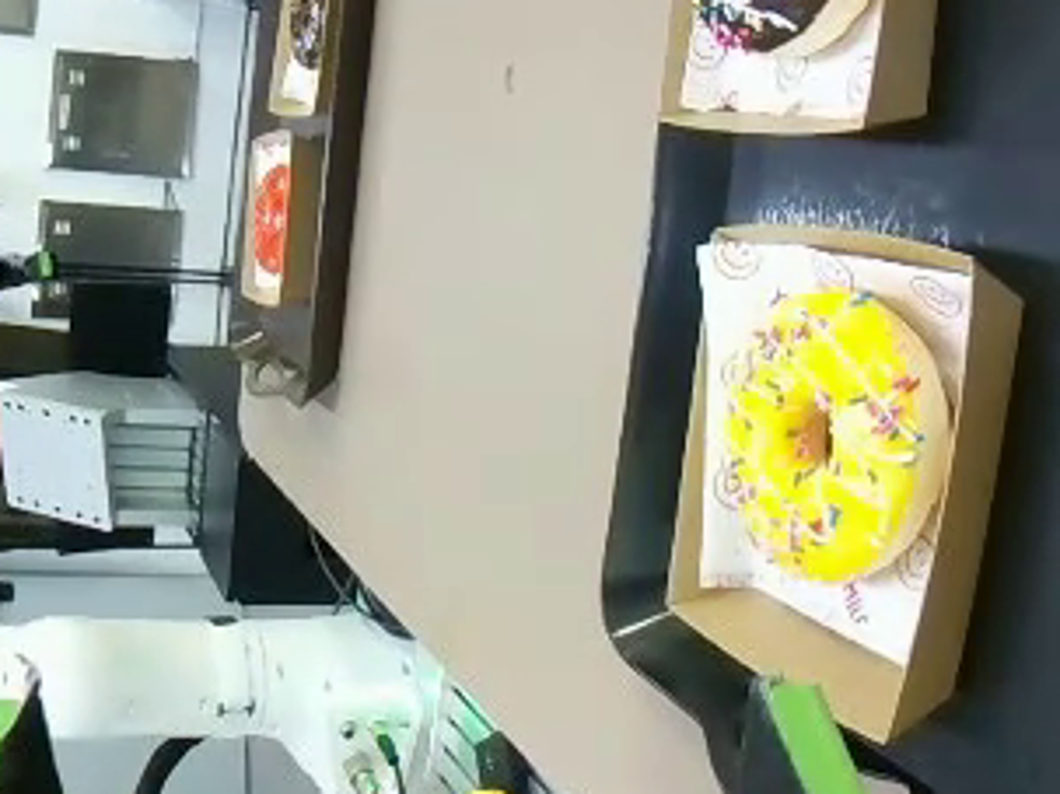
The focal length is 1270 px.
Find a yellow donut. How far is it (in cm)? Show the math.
Pixel: (837, 414)
Edges: (839, 292), (839, 578)
Span in the image = 578 − 292 = 286 px
Real span ≈ 9.0 cm
Depth = focal length × real span ÷ span in the image = 1270 × 9.0 ÷ 286 = 40.0 cm
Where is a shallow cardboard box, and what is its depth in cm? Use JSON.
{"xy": [876, 701], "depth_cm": 35.7}
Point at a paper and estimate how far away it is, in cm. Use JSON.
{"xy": [876, 613], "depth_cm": 37.0}
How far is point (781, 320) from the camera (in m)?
0.402
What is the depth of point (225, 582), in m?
1.980
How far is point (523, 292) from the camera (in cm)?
68.1
